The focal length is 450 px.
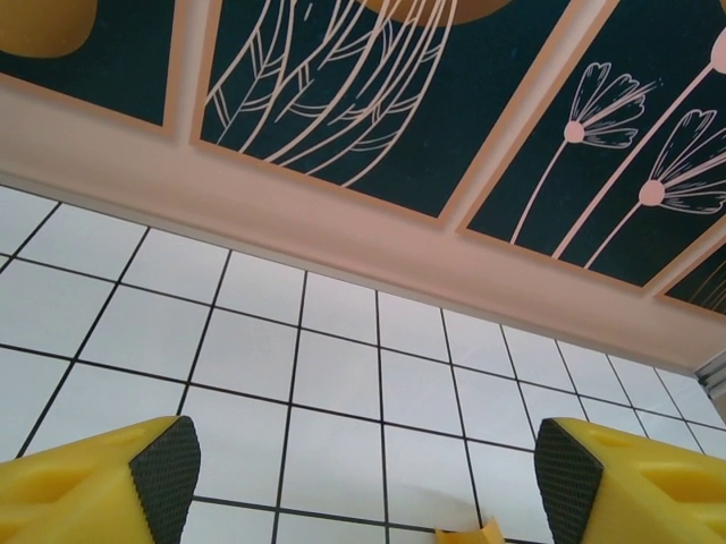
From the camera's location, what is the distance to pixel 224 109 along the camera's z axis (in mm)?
490

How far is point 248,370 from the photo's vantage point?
1.502 ft

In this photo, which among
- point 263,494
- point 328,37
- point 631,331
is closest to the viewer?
point 263,494

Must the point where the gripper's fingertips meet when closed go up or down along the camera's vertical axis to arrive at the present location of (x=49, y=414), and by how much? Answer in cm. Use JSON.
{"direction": "down", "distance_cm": 7.9}

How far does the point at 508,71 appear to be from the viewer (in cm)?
46.7

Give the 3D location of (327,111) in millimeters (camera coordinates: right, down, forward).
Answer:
(-37, -180, 493)

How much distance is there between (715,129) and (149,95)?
2.086 feet

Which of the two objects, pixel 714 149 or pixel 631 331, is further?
pixel 631 331

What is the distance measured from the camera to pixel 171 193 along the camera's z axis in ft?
1.819

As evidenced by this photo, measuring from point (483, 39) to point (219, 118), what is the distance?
29.2 cm

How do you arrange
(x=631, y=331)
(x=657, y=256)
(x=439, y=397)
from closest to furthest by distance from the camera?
(x=439, y=397) < (x=657, y=256) < (x=631, y=331)

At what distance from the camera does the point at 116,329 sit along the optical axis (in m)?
0.435

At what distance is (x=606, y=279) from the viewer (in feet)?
2.173

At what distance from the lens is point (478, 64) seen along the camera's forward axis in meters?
0.462

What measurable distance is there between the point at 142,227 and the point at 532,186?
48.2 centimetres

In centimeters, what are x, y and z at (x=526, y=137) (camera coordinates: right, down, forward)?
(19.1, -15.8, 51.5)

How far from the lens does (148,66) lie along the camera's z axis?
46.0 centimetres

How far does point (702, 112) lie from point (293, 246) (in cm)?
50.6

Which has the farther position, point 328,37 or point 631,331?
point 631,331

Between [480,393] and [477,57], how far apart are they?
384mm

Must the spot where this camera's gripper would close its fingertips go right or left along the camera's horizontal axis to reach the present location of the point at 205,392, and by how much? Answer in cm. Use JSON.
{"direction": "left", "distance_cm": 14.8}

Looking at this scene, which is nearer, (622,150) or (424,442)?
(424,442)

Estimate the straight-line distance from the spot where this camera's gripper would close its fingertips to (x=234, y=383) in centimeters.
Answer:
37.6

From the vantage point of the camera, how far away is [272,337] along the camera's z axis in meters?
0.498

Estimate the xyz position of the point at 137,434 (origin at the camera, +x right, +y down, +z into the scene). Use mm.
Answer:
(-41, 29, 82)

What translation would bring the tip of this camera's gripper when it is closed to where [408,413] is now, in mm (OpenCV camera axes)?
(51, 118, 400)

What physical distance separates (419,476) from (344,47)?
1.433ft
